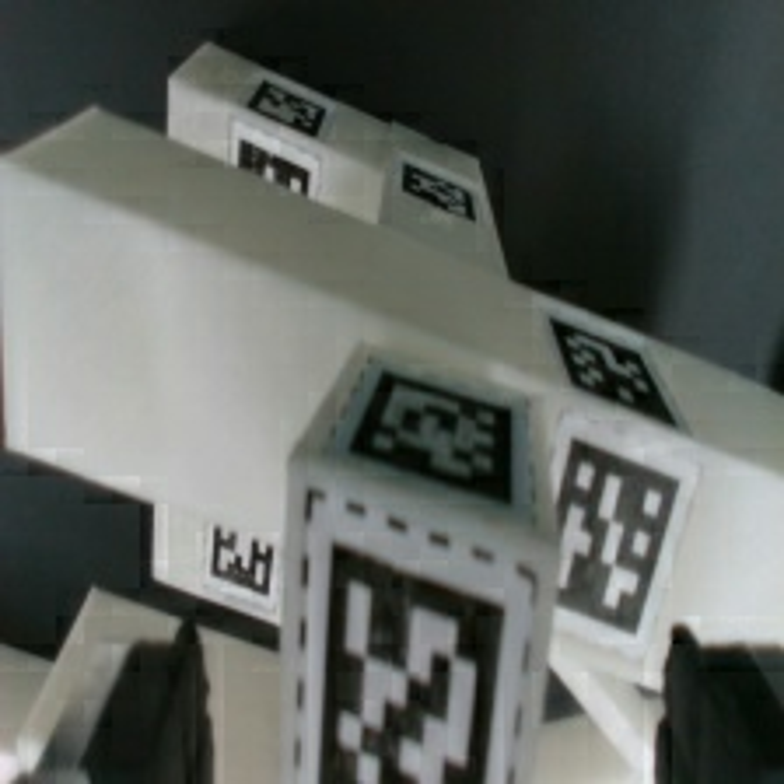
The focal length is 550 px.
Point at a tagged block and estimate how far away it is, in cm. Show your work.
Pixel: (421, 554)
Edges: (289, 569), (551, 575)
Size in pixels = √((551 - 289)² + (575 - 569)²) = 262 px
Actual size ≈ 3.1 cm
Depth = focal length × actual size / size in pixels = 550 × 3.1 / 262 = 6.5 cm
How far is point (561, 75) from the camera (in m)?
0.178
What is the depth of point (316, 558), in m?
0.066
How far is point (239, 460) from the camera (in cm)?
9.9
